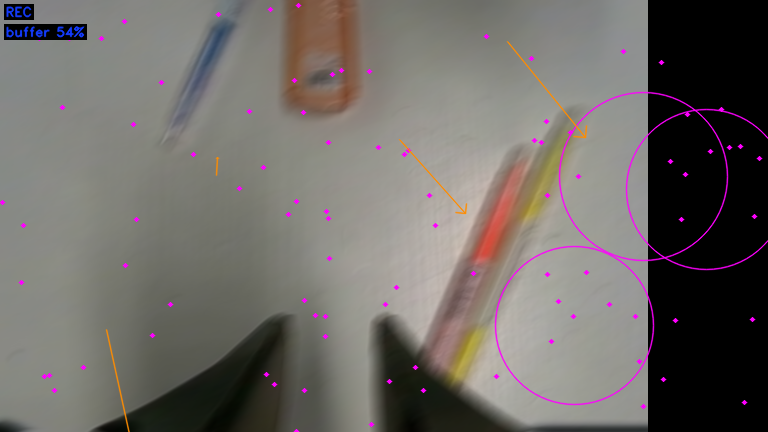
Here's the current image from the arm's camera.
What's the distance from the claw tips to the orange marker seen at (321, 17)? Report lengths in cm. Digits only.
14.0
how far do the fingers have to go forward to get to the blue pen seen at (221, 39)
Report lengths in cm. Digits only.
14.1
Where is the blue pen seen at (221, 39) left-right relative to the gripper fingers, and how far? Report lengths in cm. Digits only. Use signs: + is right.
-5.1
